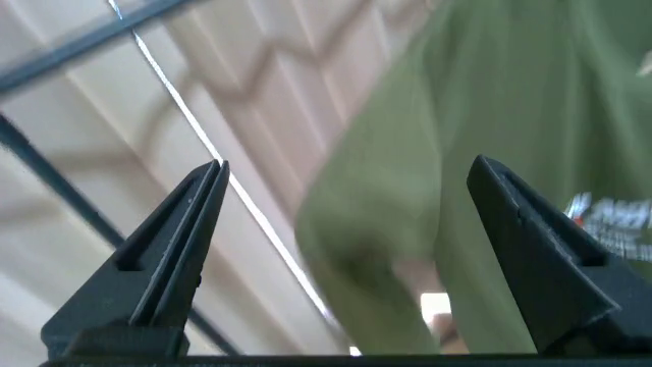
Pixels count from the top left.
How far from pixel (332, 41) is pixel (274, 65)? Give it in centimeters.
13.0 cm.
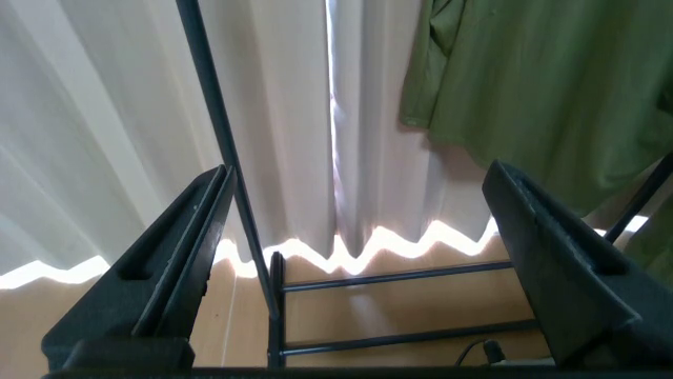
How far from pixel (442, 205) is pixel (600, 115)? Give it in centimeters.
48.0 cm.
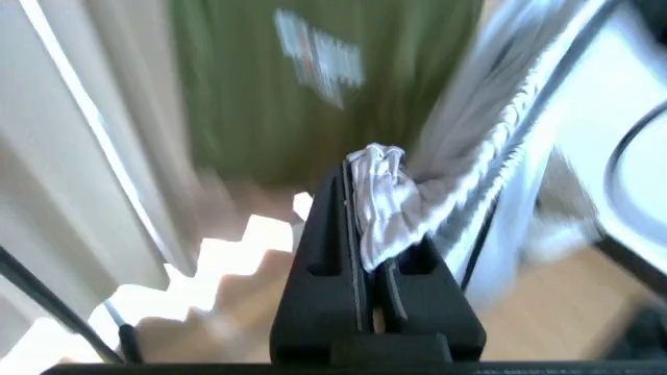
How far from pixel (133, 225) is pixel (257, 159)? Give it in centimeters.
31.6 cm.
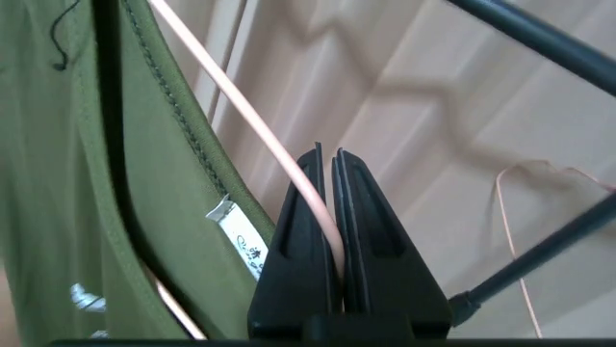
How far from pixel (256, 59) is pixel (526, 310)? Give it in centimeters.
68.7 cm.
